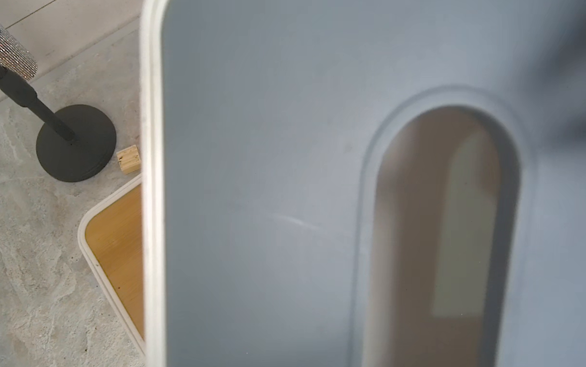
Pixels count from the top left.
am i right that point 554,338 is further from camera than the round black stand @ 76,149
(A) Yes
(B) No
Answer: B
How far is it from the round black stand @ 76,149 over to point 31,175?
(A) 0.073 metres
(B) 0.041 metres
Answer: A
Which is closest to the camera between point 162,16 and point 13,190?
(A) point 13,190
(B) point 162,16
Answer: B
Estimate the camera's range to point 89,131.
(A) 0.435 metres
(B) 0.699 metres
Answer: A
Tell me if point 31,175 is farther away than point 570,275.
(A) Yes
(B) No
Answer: A
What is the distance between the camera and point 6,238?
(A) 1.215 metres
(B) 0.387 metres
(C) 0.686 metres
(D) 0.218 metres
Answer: B
